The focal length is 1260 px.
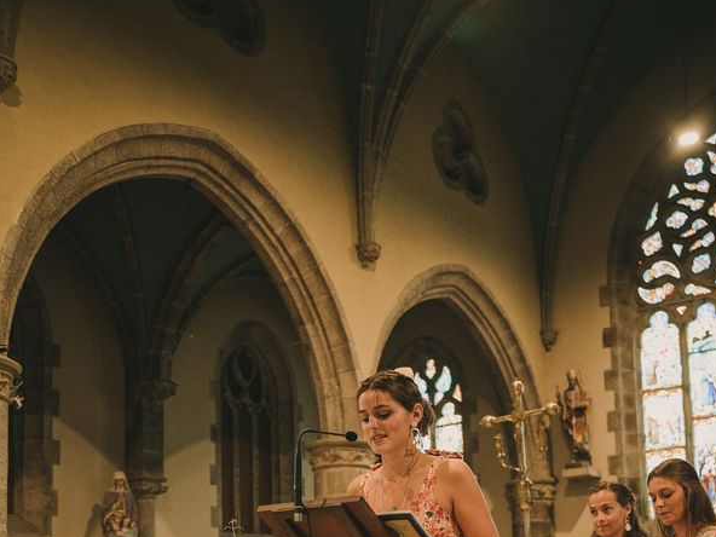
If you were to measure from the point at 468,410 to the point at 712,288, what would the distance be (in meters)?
3.47

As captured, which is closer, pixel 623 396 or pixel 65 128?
pixel 65 128

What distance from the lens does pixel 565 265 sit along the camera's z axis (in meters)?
15.6

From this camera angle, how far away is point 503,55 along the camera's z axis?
588 inches

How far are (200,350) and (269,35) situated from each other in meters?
4.26

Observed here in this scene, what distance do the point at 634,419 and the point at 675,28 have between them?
4627 mm

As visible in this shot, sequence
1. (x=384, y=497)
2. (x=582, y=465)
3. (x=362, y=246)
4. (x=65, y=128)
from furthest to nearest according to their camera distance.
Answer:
1. (x=582, y=465)
2. (x=362, y=246)
3. (x=65, y=128)
4. (x=384, y=497)

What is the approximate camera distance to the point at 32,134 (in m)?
9.02

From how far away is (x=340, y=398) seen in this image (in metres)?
11.7

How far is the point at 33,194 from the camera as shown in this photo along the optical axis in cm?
887

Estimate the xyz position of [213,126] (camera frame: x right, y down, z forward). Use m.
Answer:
(-1.24, -1.22, 10.76)

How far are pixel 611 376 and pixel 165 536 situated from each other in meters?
5.48

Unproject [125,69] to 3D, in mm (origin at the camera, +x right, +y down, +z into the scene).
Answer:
(-1844, -1576, 9969)

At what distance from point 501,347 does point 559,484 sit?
1755mm

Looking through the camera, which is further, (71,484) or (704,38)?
(704,38)

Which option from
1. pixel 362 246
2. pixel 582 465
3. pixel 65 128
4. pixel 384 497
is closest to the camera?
pixel 384 497

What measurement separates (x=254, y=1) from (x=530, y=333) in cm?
586

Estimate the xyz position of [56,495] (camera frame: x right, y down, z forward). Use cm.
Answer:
(-291, 219, 1219)

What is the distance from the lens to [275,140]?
37.8 feet

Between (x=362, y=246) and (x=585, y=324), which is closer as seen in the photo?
(x=362, y=246)

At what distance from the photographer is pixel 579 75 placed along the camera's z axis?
1492 centimetres

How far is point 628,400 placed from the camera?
14743 mm

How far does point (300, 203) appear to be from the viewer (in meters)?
11.7
